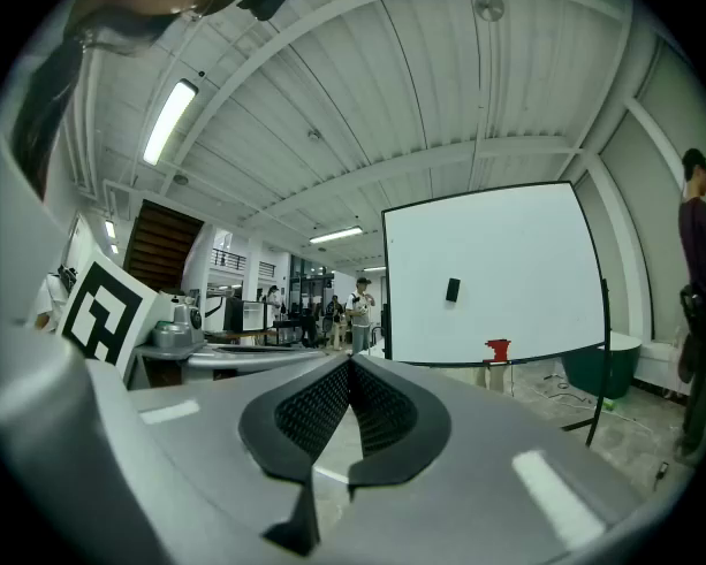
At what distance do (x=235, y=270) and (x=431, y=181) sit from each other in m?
4.38

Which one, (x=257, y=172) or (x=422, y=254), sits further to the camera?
(x=257, y=172)

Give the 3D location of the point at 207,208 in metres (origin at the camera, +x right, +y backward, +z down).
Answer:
(-2.440, -2.284, -1.217)

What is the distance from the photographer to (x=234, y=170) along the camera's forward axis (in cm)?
176.2

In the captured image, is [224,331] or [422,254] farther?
[224,331]

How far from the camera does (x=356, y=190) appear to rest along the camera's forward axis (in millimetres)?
2323

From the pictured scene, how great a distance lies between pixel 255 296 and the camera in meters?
3.09

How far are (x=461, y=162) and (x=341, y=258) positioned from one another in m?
2.81

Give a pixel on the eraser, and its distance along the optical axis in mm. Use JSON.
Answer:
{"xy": [453, 289], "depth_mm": 716}

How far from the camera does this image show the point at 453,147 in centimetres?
140.1

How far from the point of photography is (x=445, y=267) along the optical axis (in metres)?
0.77

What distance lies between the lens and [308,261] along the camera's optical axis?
12.815 feet

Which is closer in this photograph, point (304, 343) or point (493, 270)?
point (493, 270)

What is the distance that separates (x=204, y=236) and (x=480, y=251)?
13.038ft

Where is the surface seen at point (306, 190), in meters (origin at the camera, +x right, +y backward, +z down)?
(-0.666, -2.276, -1.322)

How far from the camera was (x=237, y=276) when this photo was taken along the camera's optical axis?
3.79m

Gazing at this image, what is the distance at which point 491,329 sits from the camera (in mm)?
633

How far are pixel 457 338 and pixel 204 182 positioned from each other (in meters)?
3.21
